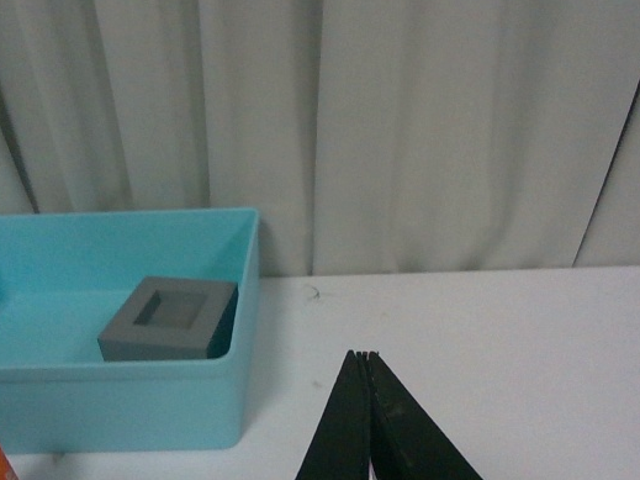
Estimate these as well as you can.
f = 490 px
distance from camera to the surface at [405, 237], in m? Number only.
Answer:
0.582
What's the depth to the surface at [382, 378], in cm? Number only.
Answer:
8.7
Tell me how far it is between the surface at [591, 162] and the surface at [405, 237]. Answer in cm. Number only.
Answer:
20.9
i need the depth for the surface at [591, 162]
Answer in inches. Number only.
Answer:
20.6
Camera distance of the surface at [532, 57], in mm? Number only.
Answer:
475
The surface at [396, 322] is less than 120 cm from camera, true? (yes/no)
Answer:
yes
